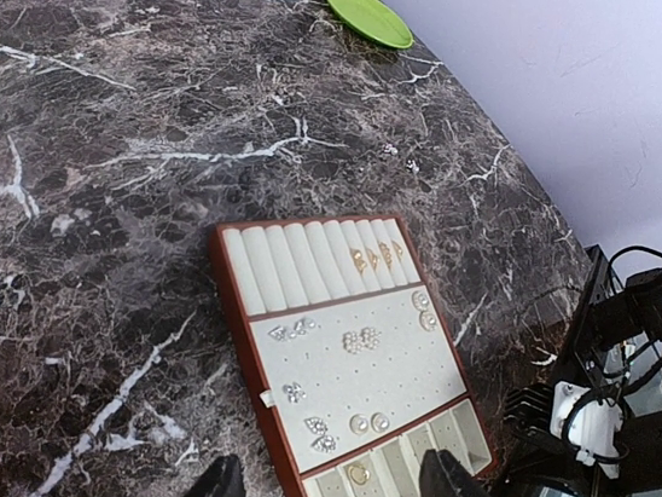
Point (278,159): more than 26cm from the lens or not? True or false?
true
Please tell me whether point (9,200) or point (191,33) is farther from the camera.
Point (191,33) is more distant.
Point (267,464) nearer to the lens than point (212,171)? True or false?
true
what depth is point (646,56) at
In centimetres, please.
It's about 46.3cm away.
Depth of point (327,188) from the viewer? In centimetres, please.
It's roughly 34.0cm from the lens.
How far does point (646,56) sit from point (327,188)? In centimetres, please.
56.3cm
